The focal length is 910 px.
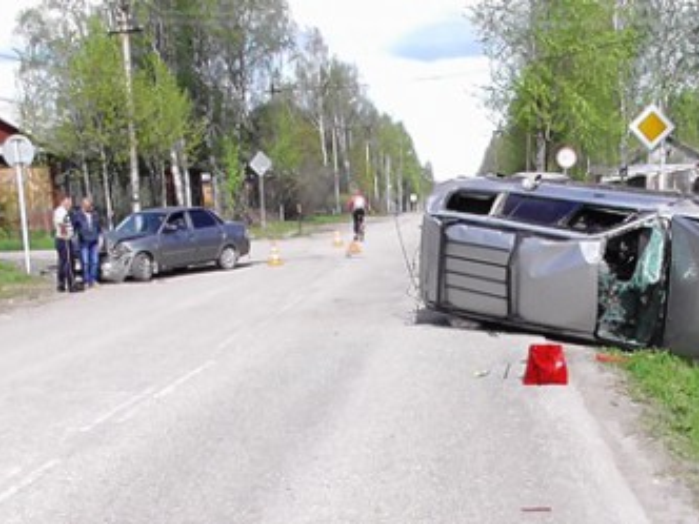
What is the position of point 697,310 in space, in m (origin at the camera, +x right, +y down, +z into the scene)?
(3.28, 0.45, 8.46)

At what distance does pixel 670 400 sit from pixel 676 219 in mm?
2250

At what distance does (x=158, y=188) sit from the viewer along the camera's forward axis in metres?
44.0

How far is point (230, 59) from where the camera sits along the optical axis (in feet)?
151

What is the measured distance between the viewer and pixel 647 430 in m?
6.37

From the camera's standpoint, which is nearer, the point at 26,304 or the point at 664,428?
the point at 664,428

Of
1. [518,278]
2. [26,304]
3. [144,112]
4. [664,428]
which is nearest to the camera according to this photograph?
[664,428]

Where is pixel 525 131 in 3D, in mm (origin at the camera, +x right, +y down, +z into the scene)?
(7498, -5566, 38523)

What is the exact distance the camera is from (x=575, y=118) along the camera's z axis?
34.8 m

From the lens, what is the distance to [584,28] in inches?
1338

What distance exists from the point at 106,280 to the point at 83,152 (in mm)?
17828

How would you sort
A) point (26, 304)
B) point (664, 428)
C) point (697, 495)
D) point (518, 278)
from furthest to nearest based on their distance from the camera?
point (26, 304)
point (518, 278)
point (664, 428)
point (697, 495)

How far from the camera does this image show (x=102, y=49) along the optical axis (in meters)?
31.1

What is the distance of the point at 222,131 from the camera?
152ft

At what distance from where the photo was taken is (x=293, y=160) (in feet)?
168

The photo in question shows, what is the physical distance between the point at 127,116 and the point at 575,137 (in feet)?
56.8

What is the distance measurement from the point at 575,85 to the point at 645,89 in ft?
12.9

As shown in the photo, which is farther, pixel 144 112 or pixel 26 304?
pixel 144 112

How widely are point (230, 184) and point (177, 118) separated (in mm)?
8014

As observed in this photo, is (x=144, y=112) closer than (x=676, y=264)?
No

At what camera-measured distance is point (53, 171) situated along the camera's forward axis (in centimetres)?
4107

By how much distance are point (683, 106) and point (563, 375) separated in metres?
26.2

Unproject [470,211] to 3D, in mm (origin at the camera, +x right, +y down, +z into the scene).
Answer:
(1371, -572, 10236)
